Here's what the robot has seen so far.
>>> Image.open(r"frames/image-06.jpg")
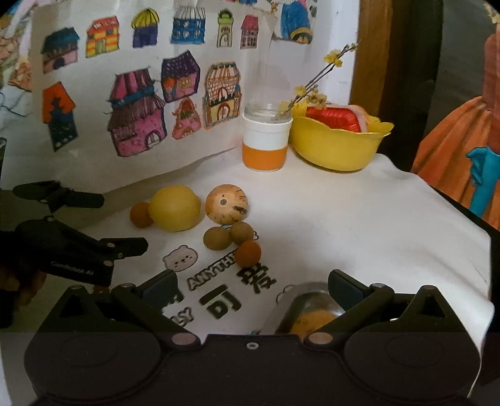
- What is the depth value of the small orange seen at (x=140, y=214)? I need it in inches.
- about 10.8 inches
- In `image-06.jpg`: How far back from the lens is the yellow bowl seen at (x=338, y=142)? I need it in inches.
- about 13.8 inches
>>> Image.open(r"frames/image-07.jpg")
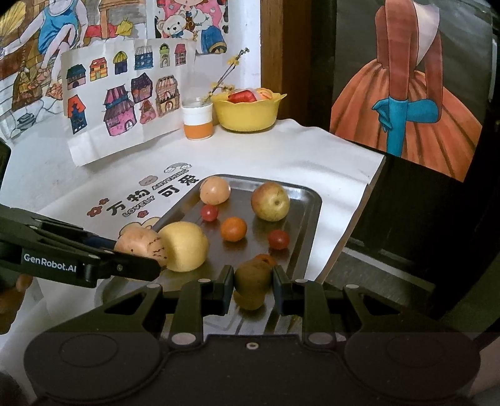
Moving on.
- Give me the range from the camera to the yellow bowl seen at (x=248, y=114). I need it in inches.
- about 22.3 inches
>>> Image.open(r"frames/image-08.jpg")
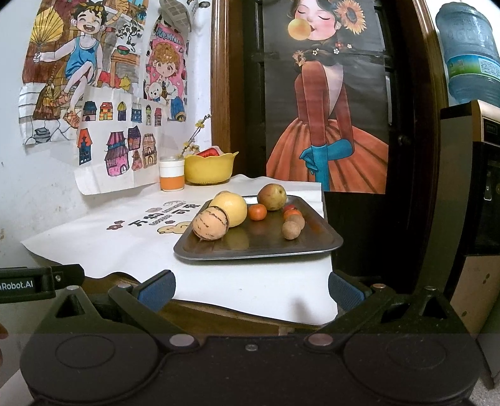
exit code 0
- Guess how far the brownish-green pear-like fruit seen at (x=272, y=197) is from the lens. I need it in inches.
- about 17.5 inches
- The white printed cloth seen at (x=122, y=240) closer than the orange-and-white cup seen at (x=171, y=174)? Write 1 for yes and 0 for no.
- 1
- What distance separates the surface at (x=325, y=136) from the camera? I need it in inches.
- about 41.2 inches
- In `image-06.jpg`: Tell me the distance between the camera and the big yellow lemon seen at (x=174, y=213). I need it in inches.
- about 10.2 inches
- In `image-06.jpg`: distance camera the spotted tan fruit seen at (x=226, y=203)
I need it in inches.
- about 10.8 inches
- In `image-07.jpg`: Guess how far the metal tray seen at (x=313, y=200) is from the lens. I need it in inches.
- about 13.7 inches
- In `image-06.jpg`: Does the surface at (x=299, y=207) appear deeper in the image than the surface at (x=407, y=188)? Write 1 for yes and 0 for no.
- 0
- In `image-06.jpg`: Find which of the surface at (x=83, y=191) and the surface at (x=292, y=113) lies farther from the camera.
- the surface at (x=292, y=113)
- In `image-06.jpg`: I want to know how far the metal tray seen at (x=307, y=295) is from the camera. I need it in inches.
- about 8.3 inches
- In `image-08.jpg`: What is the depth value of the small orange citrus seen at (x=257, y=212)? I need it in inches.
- about 16.1 inches
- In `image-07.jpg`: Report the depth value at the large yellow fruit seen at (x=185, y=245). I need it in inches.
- about 9.0 inches
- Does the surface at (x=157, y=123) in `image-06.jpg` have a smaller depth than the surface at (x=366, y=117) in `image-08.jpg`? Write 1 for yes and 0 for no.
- 1
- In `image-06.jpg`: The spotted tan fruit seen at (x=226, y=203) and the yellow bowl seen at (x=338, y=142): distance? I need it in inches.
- about 8.5 inches
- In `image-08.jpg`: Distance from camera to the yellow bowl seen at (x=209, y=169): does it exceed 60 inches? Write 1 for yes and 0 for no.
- 0
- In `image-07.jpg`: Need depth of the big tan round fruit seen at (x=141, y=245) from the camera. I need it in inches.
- about 7.0 inches
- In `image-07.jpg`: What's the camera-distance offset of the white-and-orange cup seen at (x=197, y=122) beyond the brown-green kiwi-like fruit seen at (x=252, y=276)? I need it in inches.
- about 17.2 inches
